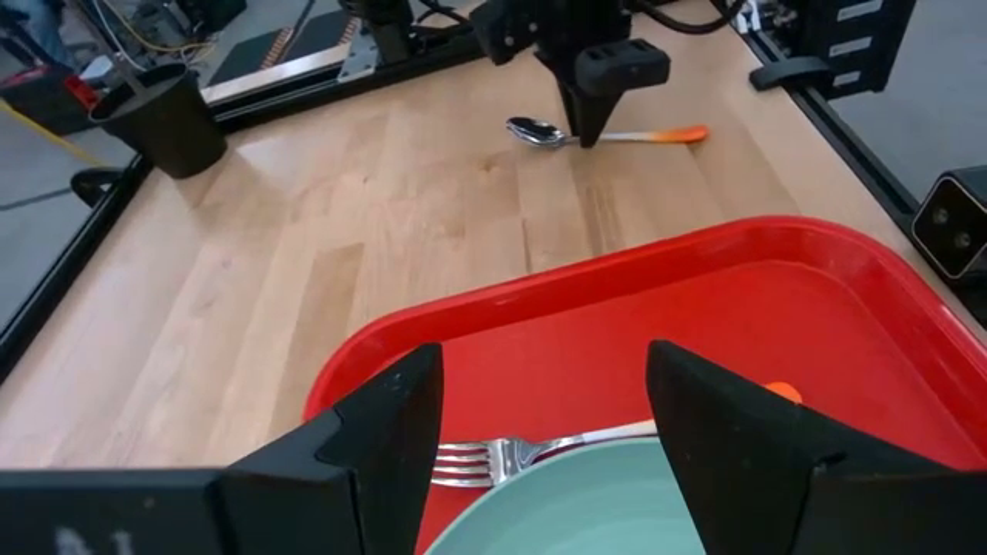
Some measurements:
Break down the path from the hand to the spoon near (634,136) into its three gripper-frame parts. Answer in inches. Roughly is fine.
Answer:
Estimate: 4 inches to the right, 1 inch up and 14 inches forward.
gripper has to go left to reach the plate near (586,501)?
Answer:
no
How far does the TCP still need to travel forward to reach the level of the plate near (586,501), in inches? Roughly is fine.
Answer:
The plate near (586,501): 3 inches.
In the end effector's frame, what's the up/down move from the current aim to the plate near (586,501), in inches? Roughly is fine.
Answer:
The plate near (586,501) is 5 inches down.
